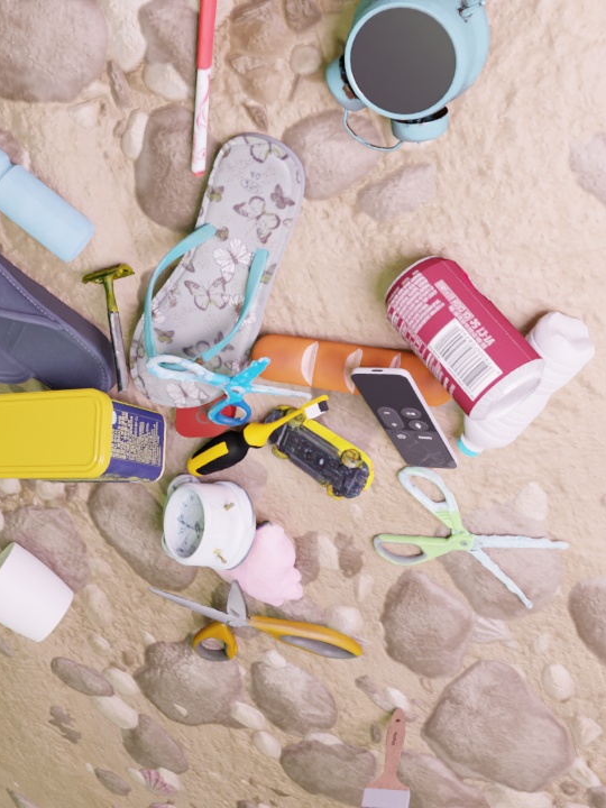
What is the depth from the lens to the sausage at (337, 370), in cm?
81.1
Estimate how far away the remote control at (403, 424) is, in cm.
80.2
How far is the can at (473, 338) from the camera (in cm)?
72.3
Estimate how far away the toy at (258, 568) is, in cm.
98.1
